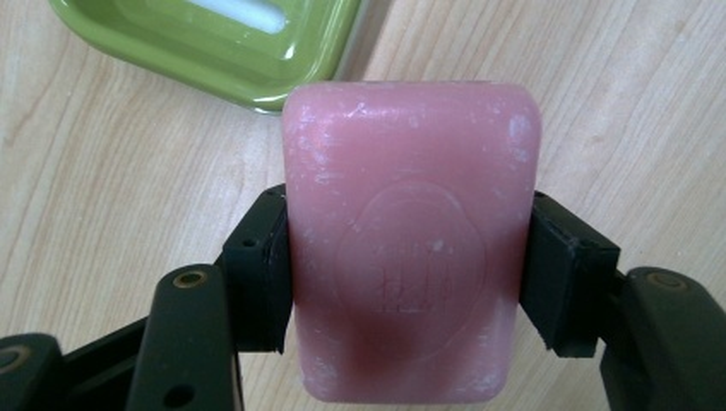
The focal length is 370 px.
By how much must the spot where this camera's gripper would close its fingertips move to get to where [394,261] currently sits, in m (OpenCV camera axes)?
(-0.003, 0.003, -0.042)

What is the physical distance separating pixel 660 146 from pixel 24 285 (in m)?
0.293

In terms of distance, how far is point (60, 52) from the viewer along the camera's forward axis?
0.149 metres

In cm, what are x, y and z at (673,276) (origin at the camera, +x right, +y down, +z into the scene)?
(5.7, 1.3, 6.8)

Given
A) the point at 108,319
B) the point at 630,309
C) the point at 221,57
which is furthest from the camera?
the point at 108,319

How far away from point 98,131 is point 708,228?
0.267 m

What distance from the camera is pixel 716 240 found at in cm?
16.3

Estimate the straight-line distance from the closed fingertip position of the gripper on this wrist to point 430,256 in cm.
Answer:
4.2

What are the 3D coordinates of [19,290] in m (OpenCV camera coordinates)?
(-0.164, 0.040, 0.176)

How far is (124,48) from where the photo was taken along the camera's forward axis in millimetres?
113

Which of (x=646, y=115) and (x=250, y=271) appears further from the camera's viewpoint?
(x=646, y=115)

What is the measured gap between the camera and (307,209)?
7.1 centimetres

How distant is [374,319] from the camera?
77mm

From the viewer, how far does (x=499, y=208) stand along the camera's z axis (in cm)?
7.0

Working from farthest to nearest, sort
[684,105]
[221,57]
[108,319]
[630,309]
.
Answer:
[108,319]
[684,105]
[221,57]
[630,309]

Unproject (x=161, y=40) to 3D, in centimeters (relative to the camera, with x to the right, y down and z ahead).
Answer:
(-6.7, -5.5, 12.3)

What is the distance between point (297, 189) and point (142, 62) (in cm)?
8.3

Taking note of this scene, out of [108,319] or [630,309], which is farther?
[108,319]

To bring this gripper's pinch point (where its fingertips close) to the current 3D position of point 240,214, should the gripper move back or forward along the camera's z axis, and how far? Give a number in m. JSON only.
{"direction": "forward", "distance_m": 0.051}

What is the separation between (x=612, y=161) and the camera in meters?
0.156

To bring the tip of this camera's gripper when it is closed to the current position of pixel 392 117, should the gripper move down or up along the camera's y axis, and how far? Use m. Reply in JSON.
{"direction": "up", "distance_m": 0.023}

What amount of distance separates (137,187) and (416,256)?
5.61 inches

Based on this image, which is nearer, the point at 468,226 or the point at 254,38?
the point at 468,226

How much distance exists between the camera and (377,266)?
0.072 meters

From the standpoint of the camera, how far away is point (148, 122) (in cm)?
15.4

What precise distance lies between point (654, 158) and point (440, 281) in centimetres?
13.9

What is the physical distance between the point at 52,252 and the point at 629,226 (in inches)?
10.33
